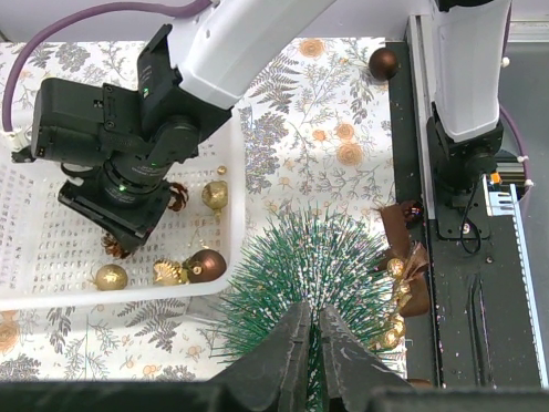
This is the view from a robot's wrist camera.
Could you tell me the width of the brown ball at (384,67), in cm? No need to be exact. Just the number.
4
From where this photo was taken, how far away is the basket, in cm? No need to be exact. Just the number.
60
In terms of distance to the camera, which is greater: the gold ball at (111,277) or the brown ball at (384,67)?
brown ball
